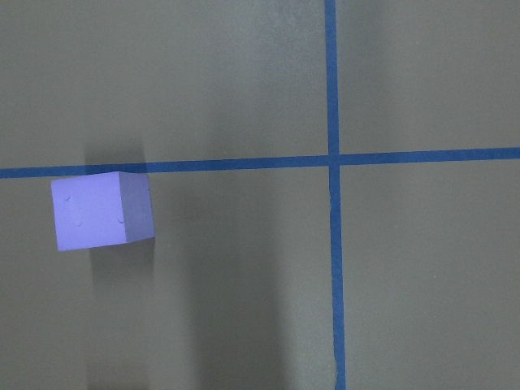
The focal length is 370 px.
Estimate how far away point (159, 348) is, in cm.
36.5
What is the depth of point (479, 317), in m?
0.335
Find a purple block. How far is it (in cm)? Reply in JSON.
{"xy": [103, 209], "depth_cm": 31.0}
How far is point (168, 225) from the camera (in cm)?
36.6
